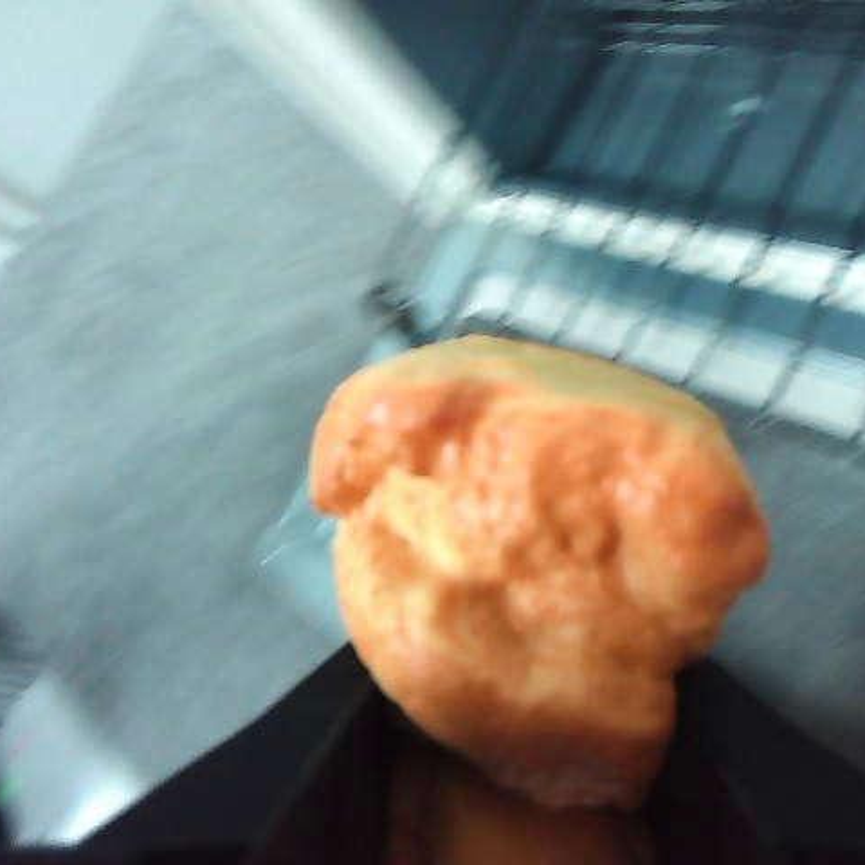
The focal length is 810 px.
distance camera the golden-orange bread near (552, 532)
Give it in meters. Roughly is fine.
0.08 m
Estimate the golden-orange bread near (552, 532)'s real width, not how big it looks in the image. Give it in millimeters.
49 mm
